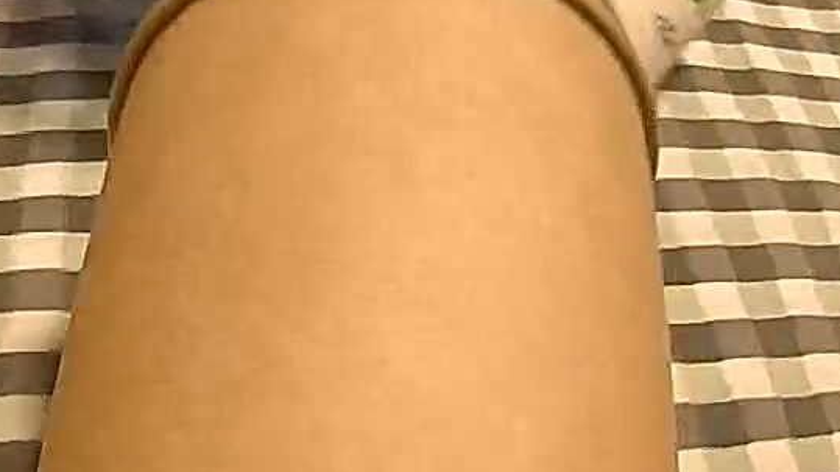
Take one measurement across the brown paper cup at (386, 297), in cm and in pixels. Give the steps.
True size ≈ 6.4 cm
Opposite edges: (79, 275), (665, 318)
Size in the image = √((665 - 79)² + (318 - 275)²) = 588 px
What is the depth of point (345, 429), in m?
0.077
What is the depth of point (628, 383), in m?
0.092
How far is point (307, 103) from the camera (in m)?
0.099
